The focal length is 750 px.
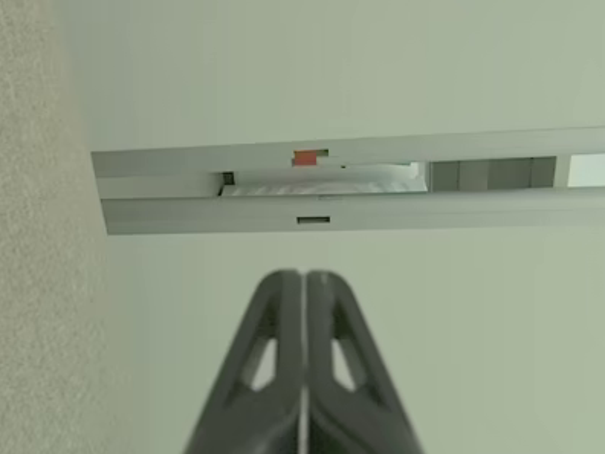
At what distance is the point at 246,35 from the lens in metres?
0.706

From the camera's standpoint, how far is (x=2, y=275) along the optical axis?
1.000 feet

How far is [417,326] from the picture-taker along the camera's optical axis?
878 mm

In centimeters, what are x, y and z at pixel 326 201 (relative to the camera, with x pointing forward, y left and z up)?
(79.8, -2.7, 2.9)

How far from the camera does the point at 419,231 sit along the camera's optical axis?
81.6 cm

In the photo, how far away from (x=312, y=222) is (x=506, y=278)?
0.771 ft

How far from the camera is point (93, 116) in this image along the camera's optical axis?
749mm

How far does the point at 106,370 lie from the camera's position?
43.2 centimetres

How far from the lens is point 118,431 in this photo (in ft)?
1.476

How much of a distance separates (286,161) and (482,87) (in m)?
0.206

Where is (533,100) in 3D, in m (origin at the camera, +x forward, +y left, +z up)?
(0.736, -0.228, 0.125)

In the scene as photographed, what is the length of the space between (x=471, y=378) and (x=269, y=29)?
1.618 feet

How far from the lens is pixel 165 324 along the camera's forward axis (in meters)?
0.868

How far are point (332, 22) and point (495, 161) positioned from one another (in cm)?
23.4

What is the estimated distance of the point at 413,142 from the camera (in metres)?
0.757

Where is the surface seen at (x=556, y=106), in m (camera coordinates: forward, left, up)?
(0.739, -0.251, 0.119)
